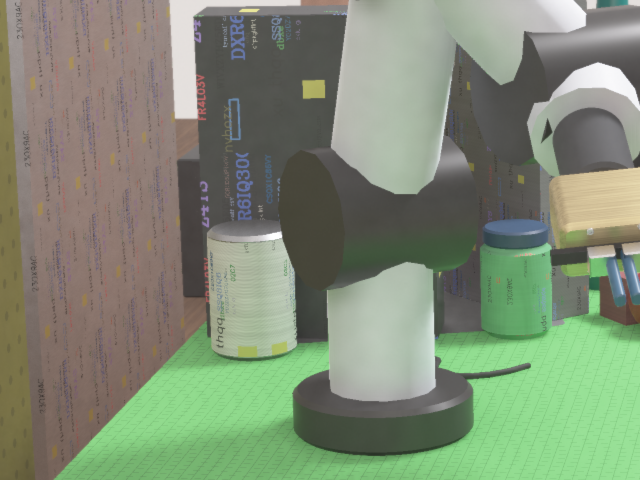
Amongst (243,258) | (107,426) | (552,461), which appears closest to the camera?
(552,461)

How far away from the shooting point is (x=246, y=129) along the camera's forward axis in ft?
7.04

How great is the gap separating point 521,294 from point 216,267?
0.874 ft

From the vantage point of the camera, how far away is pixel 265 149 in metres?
2.15

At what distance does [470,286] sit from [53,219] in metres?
1.16

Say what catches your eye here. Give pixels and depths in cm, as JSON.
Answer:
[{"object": "jar", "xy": [516, 279], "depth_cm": 213.6}]

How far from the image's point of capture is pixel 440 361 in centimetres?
208.4

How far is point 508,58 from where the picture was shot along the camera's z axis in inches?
69.44

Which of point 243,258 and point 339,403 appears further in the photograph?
point 243,258

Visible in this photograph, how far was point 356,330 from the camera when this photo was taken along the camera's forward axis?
1.86 meters

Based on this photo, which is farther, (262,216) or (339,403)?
(262,216)

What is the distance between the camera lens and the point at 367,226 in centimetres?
181.3

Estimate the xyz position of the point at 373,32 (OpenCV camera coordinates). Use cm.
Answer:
(3.8, -14.9, 177.1)

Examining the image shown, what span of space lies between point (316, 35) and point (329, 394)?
37.2 cm

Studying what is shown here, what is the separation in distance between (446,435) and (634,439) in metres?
0.14

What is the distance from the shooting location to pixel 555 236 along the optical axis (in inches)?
65.67

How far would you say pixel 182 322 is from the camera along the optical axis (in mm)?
4003

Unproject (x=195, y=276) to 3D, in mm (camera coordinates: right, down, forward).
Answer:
(-255, 75, 5048)
